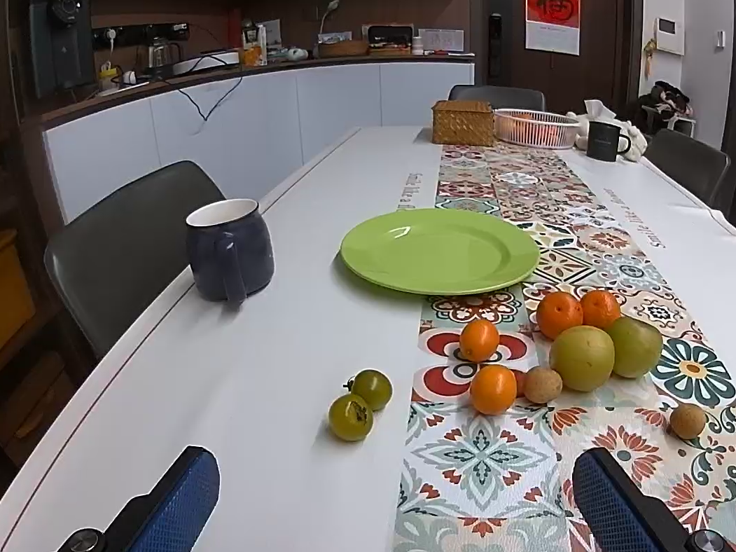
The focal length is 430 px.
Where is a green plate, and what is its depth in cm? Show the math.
Pixel: (426, 252)
Edge pixels: (340, 252), (538, 252)
Span in the image = 538 - 340 = 198 px
Physical span ≈ 21.9 cm
Depth = focal length * physical span / span in the image = 430 * 21.9 / 198 = 47.6 cm
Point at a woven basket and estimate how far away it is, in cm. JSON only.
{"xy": [456, 122], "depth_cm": 99.6}
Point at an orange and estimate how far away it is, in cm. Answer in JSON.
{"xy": [558, 312], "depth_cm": 34.0}
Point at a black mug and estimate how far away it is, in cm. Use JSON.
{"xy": [227, 232], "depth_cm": 38.1}
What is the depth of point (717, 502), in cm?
21.0
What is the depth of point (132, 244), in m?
0.467
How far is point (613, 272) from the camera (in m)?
0.463
